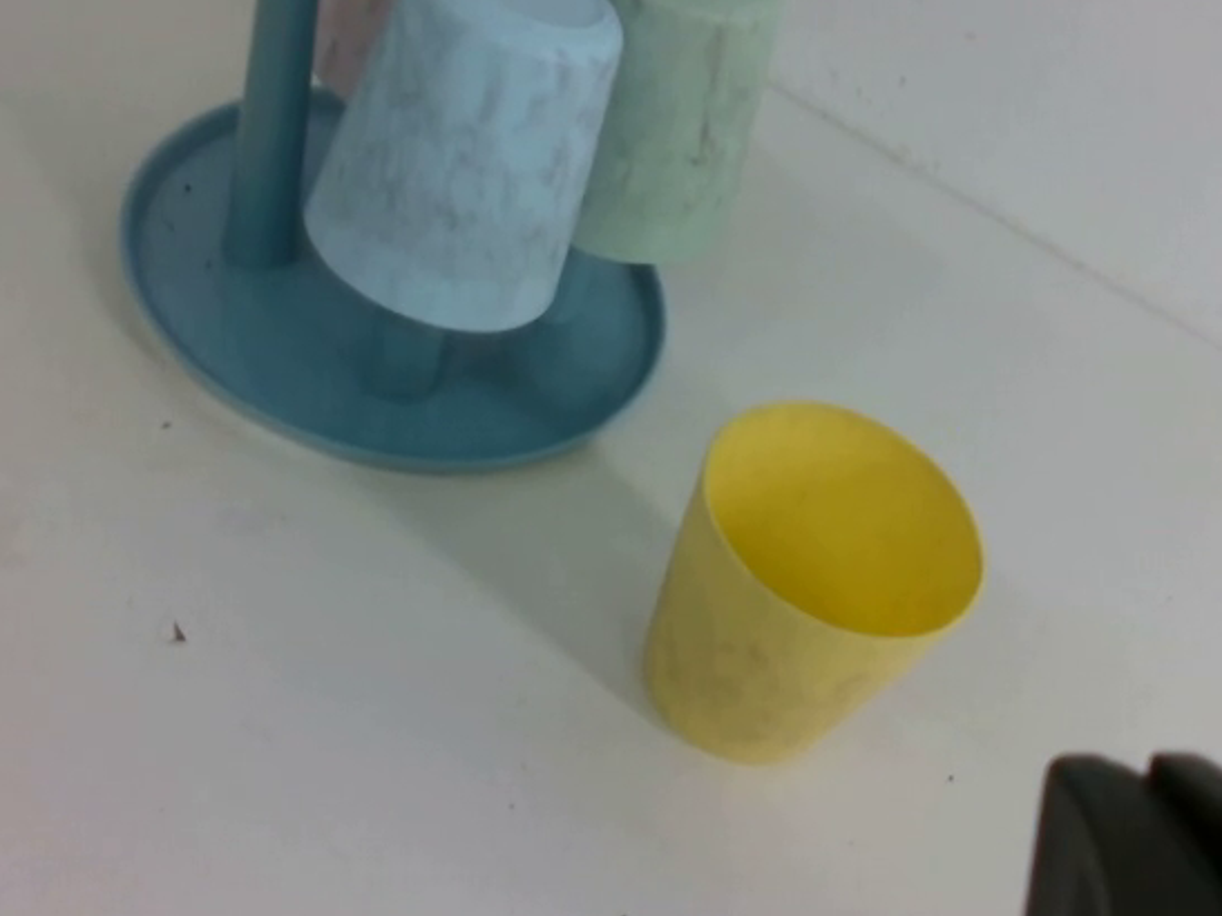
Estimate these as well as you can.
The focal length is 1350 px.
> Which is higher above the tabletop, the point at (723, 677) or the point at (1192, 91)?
The point at (1192, 91)
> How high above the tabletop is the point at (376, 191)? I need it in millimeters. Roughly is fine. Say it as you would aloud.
Ninety-two millimetres
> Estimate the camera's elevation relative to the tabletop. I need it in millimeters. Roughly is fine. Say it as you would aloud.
Three hundred twenty-one millimetres
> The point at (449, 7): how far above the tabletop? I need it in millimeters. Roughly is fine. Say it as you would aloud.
One hundred forty-three millimetres
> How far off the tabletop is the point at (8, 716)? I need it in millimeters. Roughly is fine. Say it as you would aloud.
Zero millimetres
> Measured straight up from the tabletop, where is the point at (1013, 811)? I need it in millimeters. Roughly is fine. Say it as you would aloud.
Zero millimetres
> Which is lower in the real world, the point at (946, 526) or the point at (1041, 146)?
The point at (1041, 146)
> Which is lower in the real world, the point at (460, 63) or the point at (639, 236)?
The point at (639, 236)
